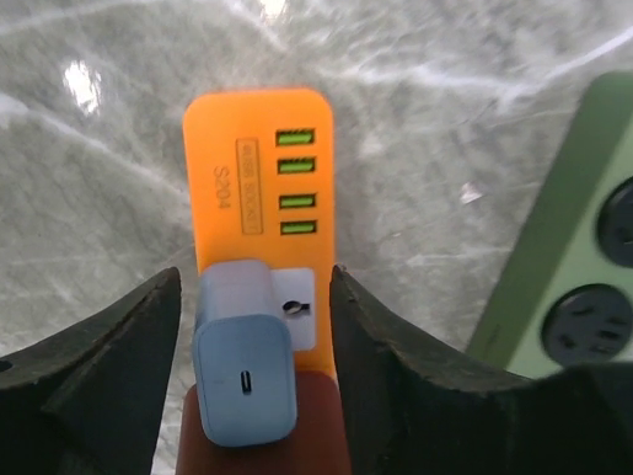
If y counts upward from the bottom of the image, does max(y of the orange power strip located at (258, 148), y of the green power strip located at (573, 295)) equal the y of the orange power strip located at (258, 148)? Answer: yes
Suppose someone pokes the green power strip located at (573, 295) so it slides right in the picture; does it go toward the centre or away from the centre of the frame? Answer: away from the centre
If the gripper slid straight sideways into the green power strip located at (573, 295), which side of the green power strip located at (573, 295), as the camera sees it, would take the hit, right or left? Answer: left
